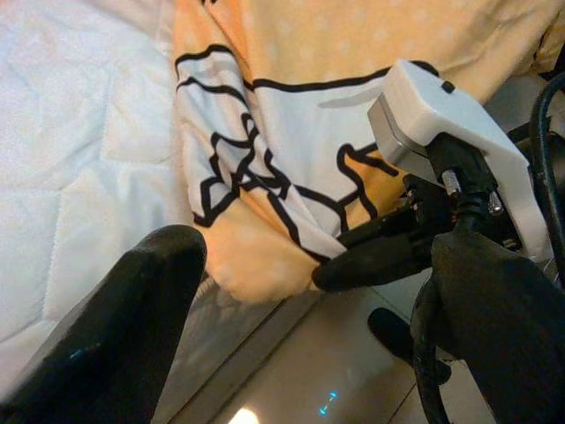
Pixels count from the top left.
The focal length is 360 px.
| range to pixel (446, 41) (m) | 0.272 |
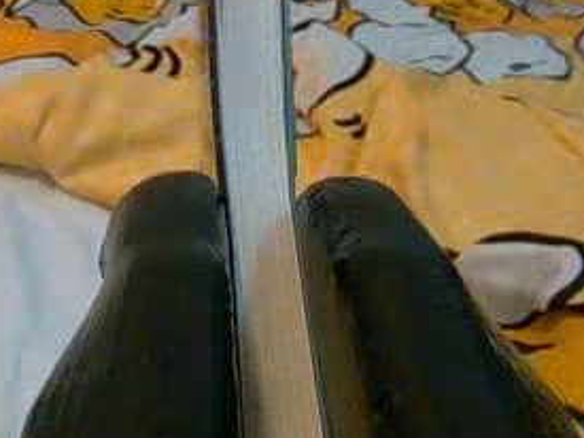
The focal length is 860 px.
| range to pixel (506, 217) (m) | 0.407 |
